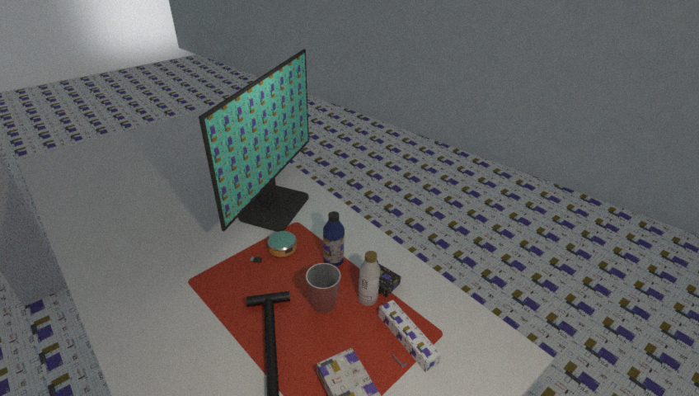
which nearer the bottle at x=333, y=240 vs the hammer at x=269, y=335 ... the hammer
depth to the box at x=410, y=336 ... 98.1 cm
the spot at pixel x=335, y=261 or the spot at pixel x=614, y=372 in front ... the spot at pixel x=335, y=261
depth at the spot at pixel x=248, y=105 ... 111.5 cm
